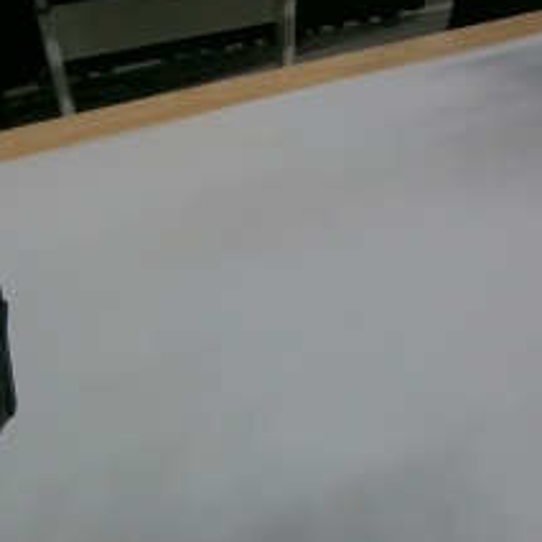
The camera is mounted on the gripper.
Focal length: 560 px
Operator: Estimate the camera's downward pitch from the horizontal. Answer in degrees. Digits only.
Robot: 40
